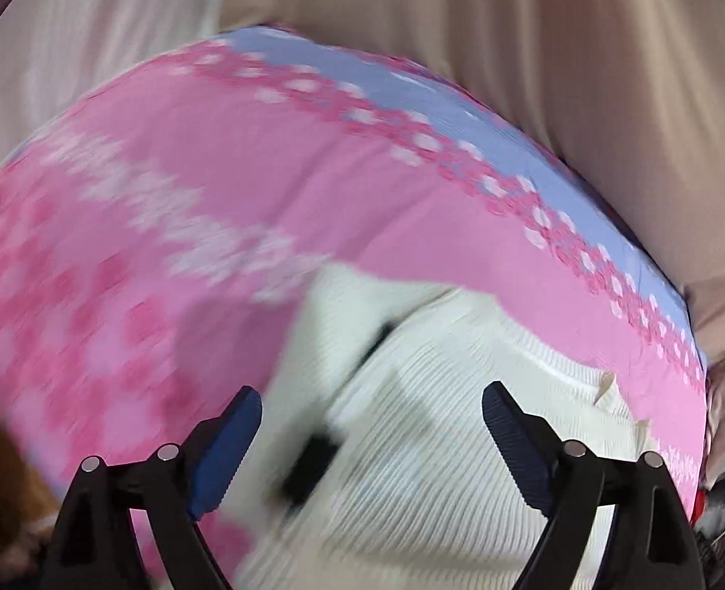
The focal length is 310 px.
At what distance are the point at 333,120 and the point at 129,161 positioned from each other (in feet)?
0.815

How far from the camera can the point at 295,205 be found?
0.269 m

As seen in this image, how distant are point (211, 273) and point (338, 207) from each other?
13.0 centimetres

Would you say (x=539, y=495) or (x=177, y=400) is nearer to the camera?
(x=539, y=495)

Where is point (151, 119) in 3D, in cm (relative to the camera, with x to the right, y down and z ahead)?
(-25.8, -21.6, 26.9)

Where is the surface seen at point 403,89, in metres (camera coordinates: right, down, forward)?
(0.067, -0.347, 0.440)

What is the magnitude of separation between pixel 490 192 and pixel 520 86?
11.97 inches

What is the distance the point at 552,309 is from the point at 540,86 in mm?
436

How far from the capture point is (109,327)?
17.8 centimetres

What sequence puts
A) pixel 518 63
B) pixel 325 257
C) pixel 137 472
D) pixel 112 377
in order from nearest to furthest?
pixel 137 472, pixel 112 377, pixel 325 257, pixel 518 63

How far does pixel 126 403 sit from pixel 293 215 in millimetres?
205

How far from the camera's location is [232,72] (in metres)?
0.348

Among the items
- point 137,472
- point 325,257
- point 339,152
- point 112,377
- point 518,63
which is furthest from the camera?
point 518,63

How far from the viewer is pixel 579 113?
399 mm

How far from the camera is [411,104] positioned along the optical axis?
16.60 inches

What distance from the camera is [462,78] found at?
0.525m

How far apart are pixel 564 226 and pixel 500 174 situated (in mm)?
137

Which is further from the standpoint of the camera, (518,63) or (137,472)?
(518,63)

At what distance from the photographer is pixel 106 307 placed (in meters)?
0.183

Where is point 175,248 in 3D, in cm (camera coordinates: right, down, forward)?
(-15.3, -3.9, 22.0)

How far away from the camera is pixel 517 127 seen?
54.3 centimetres

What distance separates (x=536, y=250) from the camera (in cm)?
35.5

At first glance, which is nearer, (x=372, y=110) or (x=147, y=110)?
(x=147, y=110)
